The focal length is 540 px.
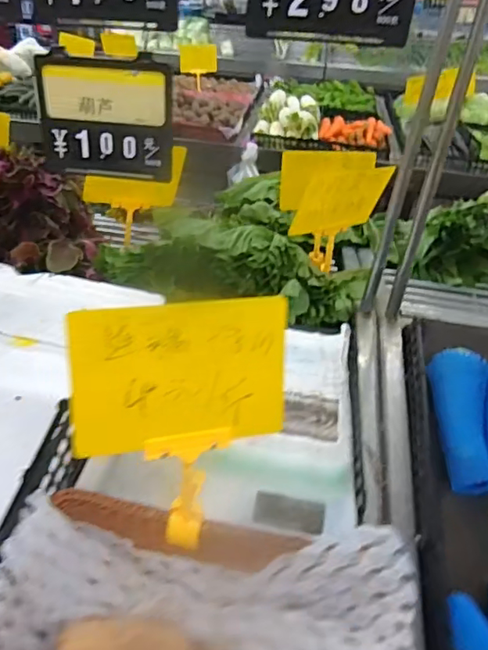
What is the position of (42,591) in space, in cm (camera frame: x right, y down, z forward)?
(-21.6, 28.3, 57.8)

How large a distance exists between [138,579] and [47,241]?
69.5cm

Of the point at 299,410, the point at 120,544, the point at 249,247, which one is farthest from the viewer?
the point at 249,247

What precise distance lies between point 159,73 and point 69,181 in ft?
1.33

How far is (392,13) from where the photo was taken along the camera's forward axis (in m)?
0.74

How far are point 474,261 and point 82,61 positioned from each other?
42.91 inches

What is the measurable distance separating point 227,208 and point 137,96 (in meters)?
0.69

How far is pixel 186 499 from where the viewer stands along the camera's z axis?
61.0 centimetres

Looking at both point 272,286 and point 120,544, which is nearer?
point 120,544

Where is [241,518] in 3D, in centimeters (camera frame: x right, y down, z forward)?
(-0.6, 24.0, 69.3)

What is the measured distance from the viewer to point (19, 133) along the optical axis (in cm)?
152.7

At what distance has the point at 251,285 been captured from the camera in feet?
3.29

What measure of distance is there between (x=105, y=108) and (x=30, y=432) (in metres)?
0.52

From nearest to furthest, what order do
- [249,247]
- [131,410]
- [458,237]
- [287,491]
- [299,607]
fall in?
[131,410] → [299,607] → [287,491] → [249,247] → [458,237]

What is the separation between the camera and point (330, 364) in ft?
2.90

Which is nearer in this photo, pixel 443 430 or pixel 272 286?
pixel 443 430

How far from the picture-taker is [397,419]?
0.84 meters

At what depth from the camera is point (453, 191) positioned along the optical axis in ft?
8.52

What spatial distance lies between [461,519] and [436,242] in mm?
883

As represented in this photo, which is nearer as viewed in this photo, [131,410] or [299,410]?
[131,410]

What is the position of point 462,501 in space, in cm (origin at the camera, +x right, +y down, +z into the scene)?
(28.2, 22.8, 75.0)

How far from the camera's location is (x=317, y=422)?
823mm

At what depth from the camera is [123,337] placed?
487mm
